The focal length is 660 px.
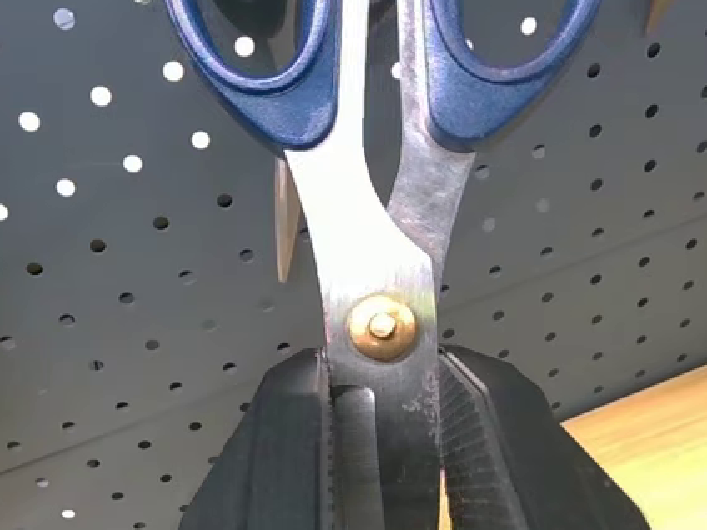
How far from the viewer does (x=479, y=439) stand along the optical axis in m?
0.076

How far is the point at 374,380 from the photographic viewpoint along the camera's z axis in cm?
9.6

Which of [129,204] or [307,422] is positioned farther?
[129,204]

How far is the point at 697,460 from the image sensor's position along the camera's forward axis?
0.301m

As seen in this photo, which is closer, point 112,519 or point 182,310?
point 182,310

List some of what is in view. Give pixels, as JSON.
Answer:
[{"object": "blue-handled scissors", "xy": [381, 105]}]

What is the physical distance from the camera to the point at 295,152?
0.100m

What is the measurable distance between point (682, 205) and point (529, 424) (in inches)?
9.89

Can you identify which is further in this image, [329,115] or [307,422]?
[329,115]

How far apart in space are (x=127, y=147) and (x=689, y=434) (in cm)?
28.1

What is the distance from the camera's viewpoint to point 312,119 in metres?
0.100

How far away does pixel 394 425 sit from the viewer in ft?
0.317

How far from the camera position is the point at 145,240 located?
0.238m

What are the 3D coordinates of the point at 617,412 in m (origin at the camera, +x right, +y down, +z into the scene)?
(0.135, 0.076, 0.334)

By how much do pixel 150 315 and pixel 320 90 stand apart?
0.179 metres

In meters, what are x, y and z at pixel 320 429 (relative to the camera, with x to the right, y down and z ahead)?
(-0.004, 0.019, 0.075)

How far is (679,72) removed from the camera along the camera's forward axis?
10.02 inches

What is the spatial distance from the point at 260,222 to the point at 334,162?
0.490ft
